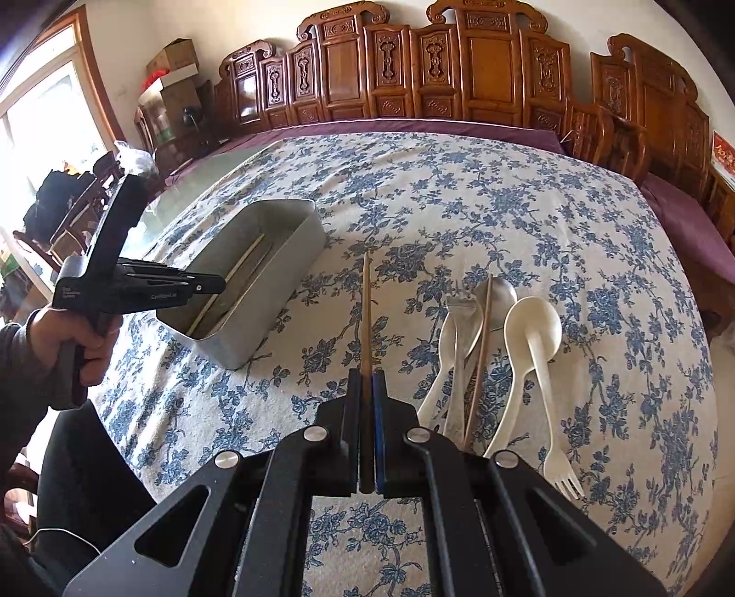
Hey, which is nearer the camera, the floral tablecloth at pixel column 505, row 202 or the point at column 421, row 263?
point at column 421, row 263
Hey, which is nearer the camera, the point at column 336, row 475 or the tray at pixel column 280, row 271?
point at column 336, row 475
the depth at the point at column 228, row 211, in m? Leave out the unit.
0.472
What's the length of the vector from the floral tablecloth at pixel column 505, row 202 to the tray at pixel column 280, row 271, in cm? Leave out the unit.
31.6
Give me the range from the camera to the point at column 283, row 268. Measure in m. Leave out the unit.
0.273
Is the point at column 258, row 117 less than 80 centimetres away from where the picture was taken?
No
